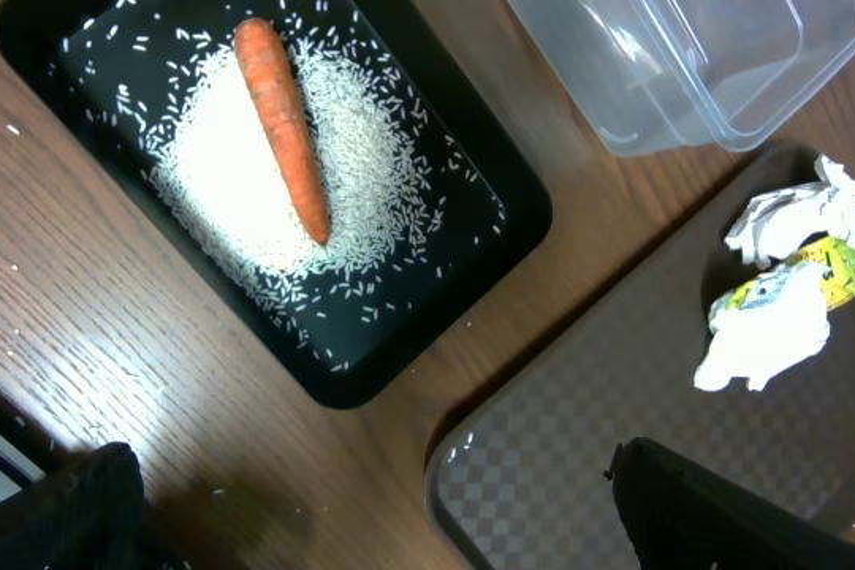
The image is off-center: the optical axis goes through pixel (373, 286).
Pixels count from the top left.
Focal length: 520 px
Give the coordinates of the orange carrot relative to where the fingertips meet when the gripper is closed, in metres, camera axes x right, y down, z forward.
[-0.049, -0.122, 0.192]
